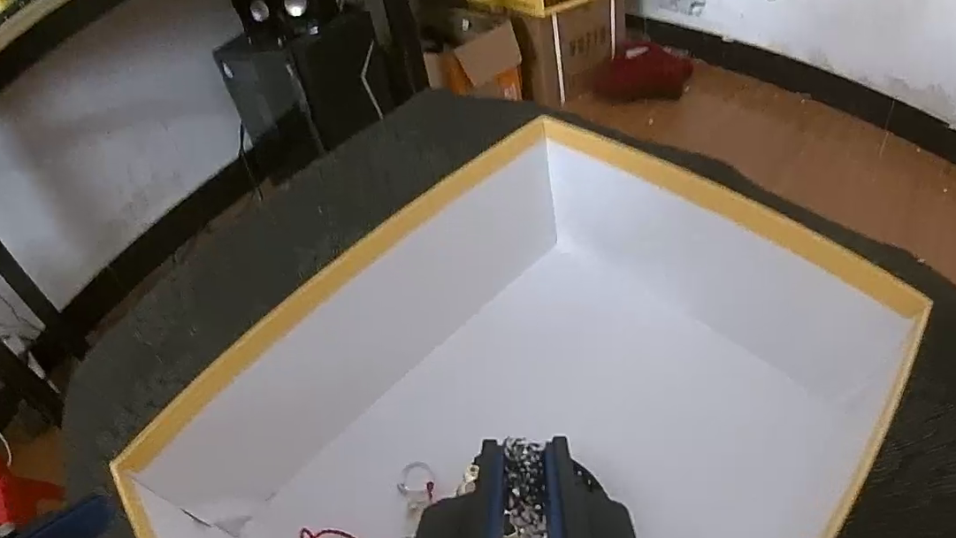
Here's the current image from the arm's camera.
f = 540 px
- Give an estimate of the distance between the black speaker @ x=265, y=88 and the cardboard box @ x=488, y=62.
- Estimated: 481 mm.
